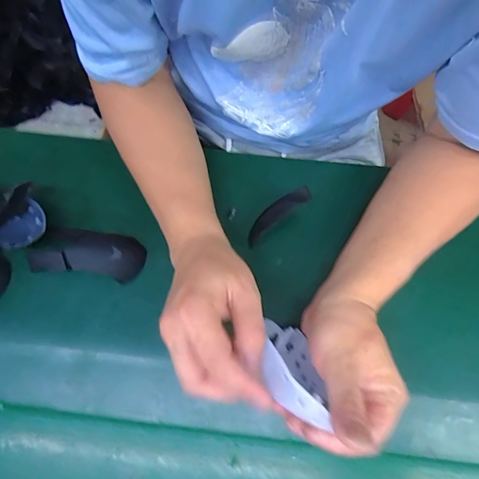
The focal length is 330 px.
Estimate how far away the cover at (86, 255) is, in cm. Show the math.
Opposite edges: (27, 248), (145, 263)
Physical size ≈ 12.2 cm
Apparent size = √((145 - 27)² + (263 - 248)²) = 119 px
Depth = focal length × physical size / apparent size = 330 × 12.2 / 119 = 33.8 cm
